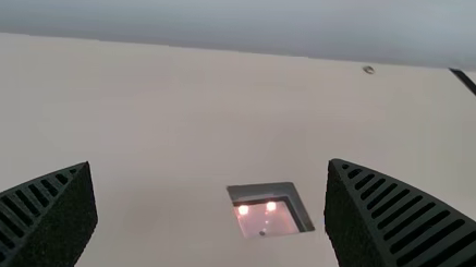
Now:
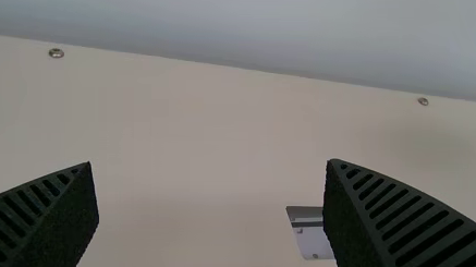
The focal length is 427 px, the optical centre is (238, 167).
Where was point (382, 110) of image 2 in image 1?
[328, 81]
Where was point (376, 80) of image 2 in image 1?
[322, 51]
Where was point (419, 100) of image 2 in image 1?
[365, 69]
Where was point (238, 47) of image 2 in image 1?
[175, 25]
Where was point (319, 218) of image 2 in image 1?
[263, 195]
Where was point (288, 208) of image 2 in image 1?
[229, 188]
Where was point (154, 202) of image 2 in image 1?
hidden
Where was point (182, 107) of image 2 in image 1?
[116, 91]
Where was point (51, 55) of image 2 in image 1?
out of view
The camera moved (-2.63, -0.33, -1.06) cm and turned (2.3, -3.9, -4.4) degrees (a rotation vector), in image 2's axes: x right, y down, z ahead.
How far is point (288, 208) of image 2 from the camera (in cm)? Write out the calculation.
Match in image 1: (229, 188)
Lens distortion: small
With the camera's turn undone = (229, 188) rotated by (-2.3, 3.9, 4.4) degrees = (256, 206)
Parallax in x = 256 − 288 = -32 px
Pixels from centre = 256 − 238 = 18 px
Depth = (focal length × move right − pixels from centre × move ahead) ÷ parallax = (427 × (-2.63) − 18 × (-1.06)) ÷ (-32) = (-1123.01 − (-19.08)) ÷ (-32) = -1103.93 ÷ (-32) = 34.5 cm
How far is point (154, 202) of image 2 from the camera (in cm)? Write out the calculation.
Match in image 1: hidden, so can't triangulate
Estimated depth ≈ 31.8 cm
